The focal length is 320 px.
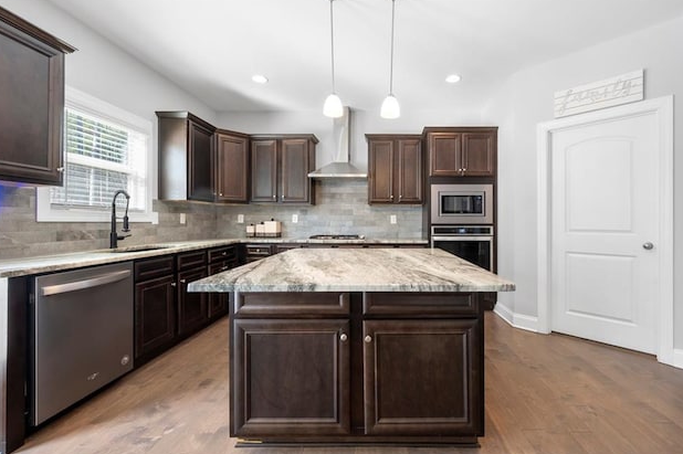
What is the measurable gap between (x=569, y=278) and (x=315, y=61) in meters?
3.35

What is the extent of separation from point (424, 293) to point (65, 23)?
3.31 m

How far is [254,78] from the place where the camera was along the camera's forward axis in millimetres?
3726

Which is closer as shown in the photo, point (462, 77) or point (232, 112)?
point (462, 77)

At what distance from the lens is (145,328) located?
2523mm

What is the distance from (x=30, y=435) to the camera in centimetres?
172

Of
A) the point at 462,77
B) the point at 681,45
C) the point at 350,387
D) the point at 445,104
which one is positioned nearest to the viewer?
the point at 350,387

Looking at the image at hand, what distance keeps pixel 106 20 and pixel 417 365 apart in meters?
3.41

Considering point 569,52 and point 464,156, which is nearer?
point 569,52

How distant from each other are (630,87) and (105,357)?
460 centimetres

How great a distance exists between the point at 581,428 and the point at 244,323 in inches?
75.0

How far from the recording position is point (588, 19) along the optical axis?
263 cm

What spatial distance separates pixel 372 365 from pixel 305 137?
3.57 meters

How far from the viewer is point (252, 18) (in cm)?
261

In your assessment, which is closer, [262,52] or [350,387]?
[350,387]

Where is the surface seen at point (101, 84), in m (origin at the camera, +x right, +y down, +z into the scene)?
(-2.09, -1.24, 2.81)

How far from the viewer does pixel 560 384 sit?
2255mm

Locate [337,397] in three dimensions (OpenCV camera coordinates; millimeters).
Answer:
(-19, 816, 1555)

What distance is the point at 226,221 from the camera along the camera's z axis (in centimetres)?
490

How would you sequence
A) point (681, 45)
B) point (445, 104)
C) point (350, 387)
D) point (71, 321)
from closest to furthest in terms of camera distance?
point (350, 387) → point (71, 321) → point (681, 45) → point (445, 104)

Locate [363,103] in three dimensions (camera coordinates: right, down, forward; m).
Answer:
(0.30, -1.72, 4.51)

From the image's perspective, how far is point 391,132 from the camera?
476cm

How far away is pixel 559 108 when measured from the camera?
127 inches
